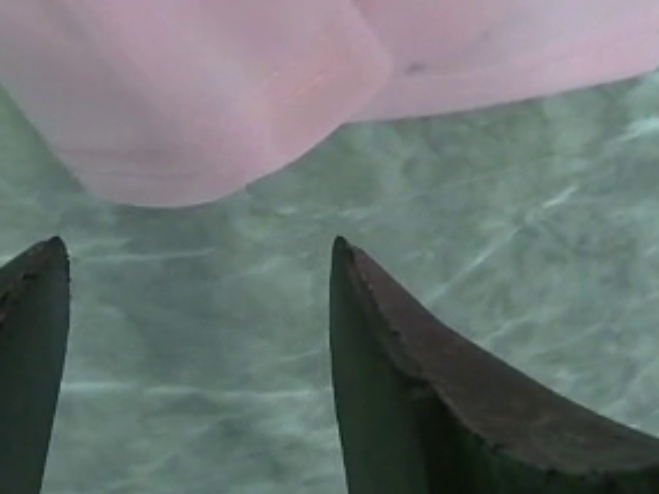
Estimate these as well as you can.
depth reading for the spot at pixel x=230, y=455:
11.3 inches.
depth reading for the spot at pixel x=423, y=263:
10.5 inches.
depth reading for the spot at pixel x=140, y=240:
8.8 inches.
depth reading for the spot at pixel x=349, y=40:
6.7 inches.
depth reading for the spot at pixel x=435, y=240:
10.4 inches.
depth reading for the spot at pixel x=212, y=223:
9.1 inches.
lens-to-spot at pixel x=571, y=240 distance:
11.3 inches.
